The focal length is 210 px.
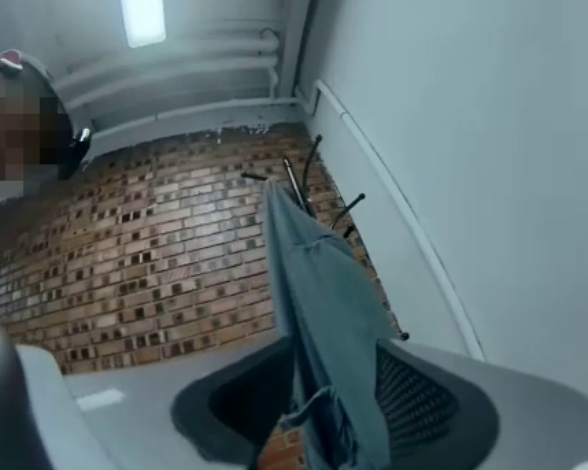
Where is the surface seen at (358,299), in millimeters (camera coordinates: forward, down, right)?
(324, 107, 104)

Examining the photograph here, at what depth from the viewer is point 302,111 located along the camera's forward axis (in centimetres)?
141.1

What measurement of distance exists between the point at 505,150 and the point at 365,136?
0.594m

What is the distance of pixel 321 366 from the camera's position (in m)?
0.296

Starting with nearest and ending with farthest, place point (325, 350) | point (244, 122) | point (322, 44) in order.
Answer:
point (325, 350) < point (322, 44) < point (244, 122)

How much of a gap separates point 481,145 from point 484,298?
1.499 ft

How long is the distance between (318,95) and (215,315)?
1.304m

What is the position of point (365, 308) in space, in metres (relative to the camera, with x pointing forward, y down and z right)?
(0.318, 0.123, 0.114)

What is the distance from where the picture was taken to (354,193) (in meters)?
1.038

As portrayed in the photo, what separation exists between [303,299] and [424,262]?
57.8 cm

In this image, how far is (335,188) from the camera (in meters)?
1.187

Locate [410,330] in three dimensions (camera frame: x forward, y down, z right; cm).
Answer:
(81.0, 44.9, 52.2)

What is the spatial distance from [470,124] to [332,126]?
79.2cm

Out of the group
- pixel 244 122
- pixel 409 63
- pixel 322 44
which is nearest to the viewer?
pixel 409 63

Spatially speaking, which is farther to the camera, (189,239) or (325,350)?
(189,239)

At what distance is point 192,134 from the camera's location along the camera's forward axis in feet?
4.127

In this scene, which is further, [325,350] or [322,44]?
[322,44]

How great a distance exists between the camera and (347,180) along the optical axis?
1064mm

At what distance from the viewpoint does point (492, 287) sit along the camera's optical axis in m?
0.431

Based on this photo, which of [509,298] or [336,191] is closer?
[509,298]

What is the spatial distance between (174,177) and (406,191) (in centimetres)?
116.3

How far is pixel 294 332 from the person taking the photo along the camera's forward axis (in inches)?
13.34

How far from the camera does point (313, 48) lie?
1062mm
